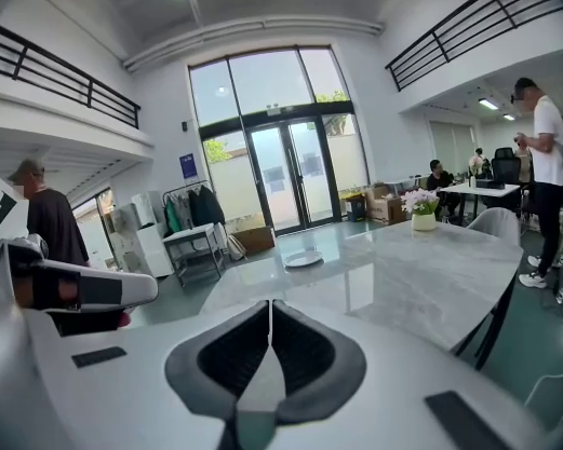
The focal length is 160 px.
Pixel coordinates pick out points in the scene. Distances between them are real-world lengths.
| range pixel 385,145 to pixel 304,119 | 1.9 m |
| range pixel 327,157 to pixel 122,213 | 4.3 m |
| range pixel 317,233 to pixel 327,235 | 0.3 m |
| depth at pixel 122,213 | 2.3 m |
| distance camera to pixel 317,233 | 3.2 m |
